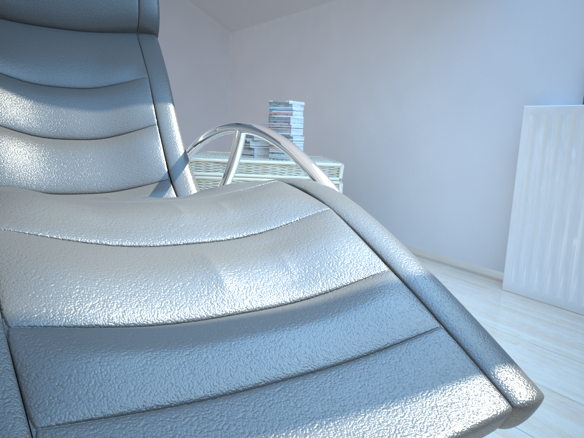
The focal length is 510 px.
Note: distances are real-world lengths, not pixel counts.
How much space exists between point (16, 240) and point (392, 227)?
2.54m

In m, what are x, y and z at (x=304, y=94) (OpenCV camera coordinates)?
(0.09, -0.90, 3.65)

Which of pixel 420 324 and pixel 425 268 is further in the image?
pixel 425 268

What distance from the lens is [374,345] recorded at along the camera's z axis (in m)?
0.63

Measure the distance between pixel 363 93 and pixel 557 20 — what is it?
1217mm

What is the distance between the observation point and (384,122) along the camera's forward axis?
2982 millimetres

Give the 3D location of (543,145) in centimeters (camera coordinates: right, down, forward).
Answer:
(102, -30, 205)

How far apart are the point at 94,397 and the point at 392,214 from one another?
2.63m

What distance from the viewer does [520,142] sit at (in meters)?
2.13

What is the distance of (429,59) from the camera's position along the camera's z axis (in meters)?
2.67

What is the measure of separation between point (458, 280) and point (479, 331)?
1.75m

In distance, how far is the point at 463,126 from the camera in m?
2.52

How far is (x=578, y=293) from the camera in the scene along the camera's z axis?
1.96m

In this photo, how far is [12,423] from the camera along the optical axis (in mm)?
409

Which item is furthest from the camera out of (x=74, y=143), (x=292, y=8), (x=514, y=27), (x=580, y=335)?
(x=292, y=8)

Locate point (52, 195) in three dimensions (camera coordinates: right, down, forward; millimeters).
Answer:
(-394, -38, 833)

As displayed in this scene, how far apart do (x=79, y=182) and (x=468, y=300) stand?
1.53 meters

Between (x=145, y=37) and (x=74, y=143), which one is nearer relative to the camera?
(x=74, y=143)

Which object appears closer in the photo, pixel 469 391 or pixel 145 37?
pixel 469 391

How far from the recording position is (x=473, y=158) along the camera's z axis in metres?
2.48

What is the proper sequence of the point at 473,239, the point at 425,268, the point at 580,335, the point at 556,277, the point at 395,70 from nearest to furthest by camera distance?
the point at 425,268
the point at 580,335
the point at 556,277
the point at 473,239
the point at 395,70

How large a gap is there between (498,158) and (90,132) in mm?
1777

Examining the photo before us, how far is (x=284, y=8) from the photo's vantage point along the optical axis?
12.1 ft
